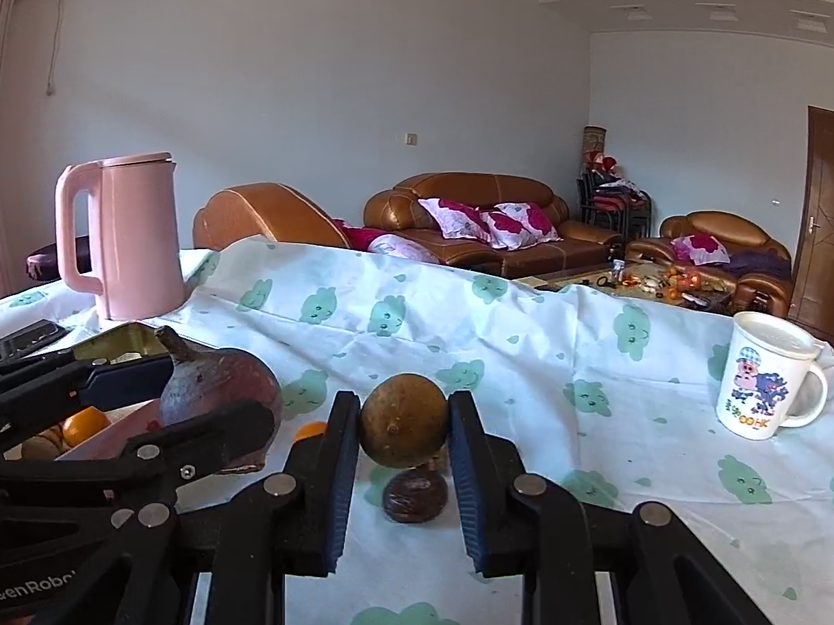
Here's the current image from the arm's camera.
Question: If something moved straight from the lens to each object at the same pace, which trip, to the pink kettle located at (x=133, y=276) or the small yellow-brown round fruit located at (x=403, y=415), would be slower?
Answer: the pink kettle

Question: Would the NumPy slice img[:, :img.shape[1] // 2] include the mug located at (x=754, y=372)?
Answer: no

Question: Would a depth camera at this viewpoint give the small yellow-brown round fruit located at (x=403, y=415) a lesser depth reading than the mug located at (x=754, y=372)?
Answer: yes

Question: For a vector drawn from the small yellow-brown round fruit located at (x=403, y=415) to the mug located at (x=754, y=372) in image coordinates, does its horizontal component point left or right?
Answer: right

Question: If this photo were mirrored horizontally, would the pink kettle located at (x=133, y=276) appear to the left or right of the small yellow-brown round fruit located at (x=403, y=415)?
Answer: right

